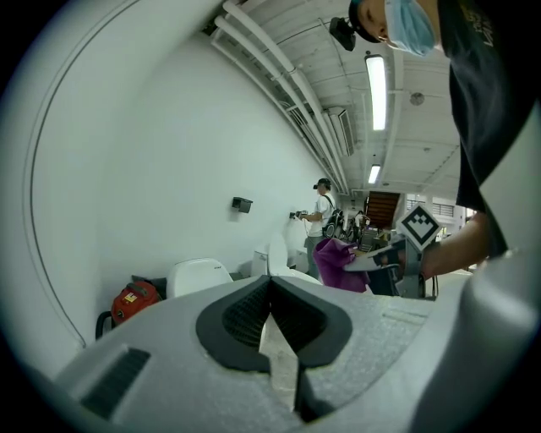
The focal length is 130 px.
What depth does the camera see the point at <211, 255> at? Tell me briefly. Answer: The point at <211, 255> has a depth from the camera of 1100 mm.
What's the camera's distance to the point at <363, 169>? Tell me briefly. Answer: The camera sees the point at <363, 169> at a depth of 3248 mm.
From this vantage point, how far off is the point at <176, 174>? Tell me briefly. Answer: The camera sees the point at <176, 174> at a depth of 787 mm.
